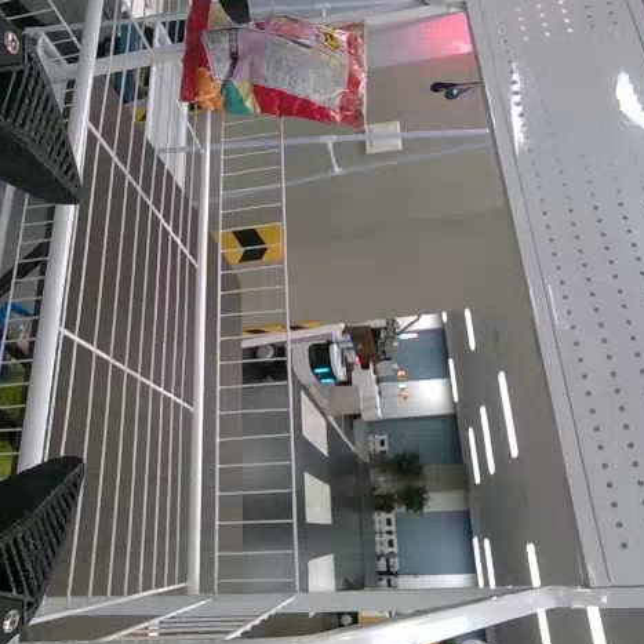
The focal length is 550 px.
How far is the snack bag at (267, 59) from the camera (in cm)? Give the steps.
True span ≈ 20.9 cm
Endpoints: (186, 51), (364, 70)
Apparent span = √((364 − 186)² + (70 − 51)²) = 179 px
Depth = focal length × true span / apparent span = 550 × 20.9 / 179 = 64.2 cm
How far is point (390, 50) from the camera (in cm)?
192.3
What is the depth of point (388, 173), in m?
1.797
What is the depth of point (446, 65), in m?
1.892
